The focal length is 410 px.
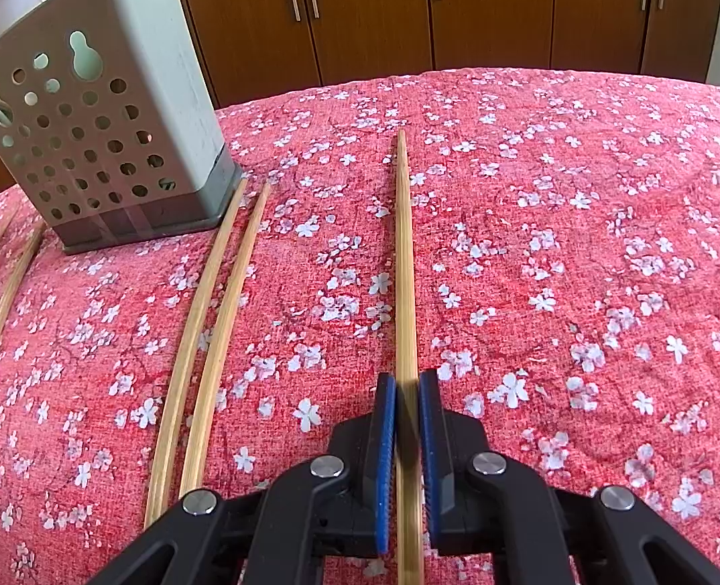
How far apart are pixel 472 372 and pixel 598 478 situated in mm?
55

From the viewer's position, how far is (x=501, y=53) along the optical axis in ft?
3.85

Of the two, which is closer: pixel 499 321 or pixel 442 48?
pixel 499 321

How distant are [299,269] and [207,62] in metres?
1.37

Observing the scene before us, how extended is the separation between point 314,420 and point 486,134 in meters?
0.19

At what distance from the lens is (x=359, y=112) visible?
0.26m

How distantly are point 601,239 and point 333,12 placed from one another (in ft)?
4.19

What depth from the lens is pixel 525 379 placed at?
0.414ft

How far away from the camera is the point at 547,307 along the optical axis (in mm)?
141

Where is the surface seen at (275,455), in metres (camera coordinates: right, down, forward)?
(-0.028, 0.053, 0.126)

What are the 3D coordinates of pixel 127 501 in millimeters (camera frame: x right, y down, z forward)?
(-86, 75, 119)

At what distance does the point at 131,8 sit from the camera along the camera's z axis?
4.62 inches

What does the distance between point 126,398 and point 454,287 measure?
141 millimetres

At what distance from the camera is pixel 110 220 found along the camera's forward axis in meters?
0.20

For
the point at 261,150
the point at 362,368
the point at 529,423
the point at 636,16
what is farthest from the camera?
the point at 636,16

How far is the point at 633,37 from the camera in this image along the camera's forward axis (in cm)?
103.2

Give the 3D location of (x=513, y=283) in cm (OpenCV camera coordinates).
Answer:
(5.9, -0.4, 15.3)

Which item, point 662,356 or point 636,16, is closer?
point 662,356

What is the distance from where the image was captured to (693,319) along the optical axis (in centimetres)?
12.3

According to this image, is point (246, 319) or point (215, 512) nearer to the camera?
point (215, 512)

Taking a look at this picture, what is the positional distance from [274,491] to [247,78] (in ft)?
4.78

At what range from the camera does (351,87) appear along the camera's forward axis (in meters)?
0.29

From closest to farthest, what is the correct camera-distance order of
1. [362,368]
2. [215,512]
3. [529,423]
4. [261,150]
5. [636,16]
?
[215,512]
[529,423]
[362,368]
[261,150]
[636,16]
